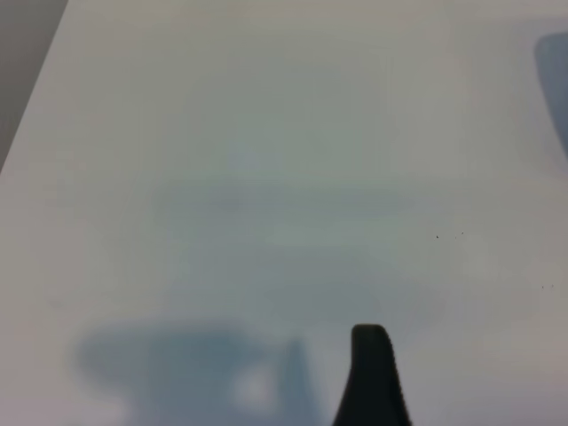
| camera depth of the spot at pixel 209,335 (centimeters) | 25.2 |
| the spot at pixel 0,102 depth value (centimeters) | 41.0 |
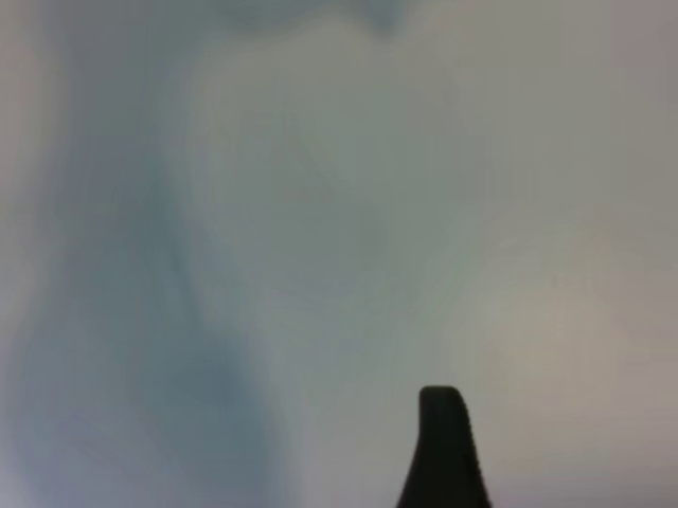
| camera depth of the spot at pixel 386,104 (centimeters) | 21.2 |
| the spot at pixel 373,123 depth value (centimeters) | 21.5 |
